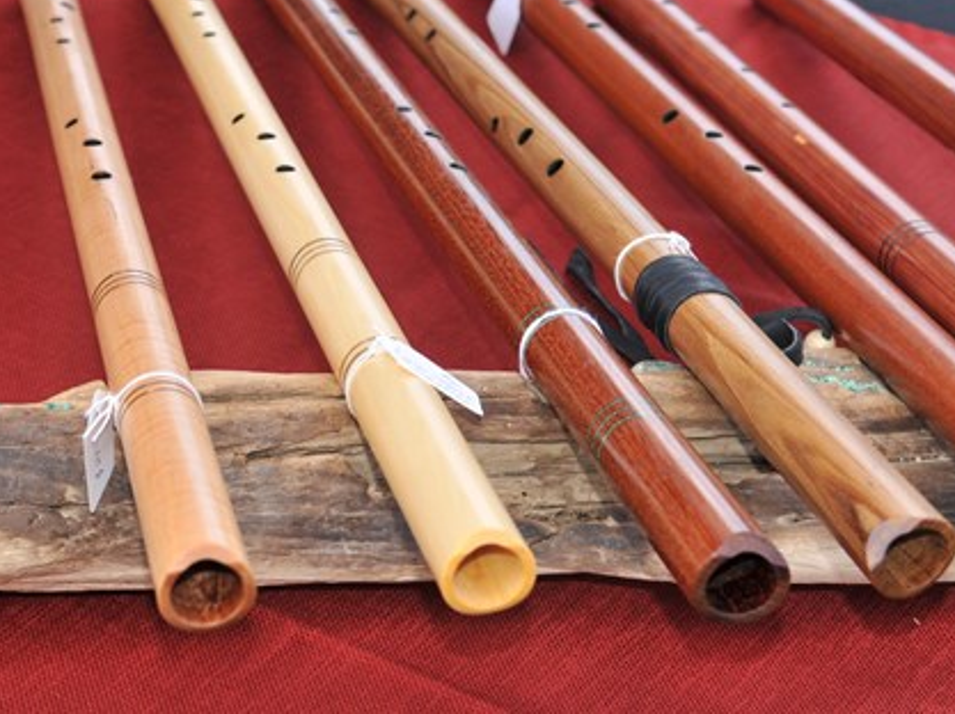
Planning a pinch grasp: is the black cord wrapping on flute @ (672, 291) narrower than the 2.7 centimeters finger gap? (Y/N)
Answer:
N
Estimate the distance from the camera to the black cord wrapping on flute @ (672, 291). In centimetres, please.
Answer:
110 centimeters
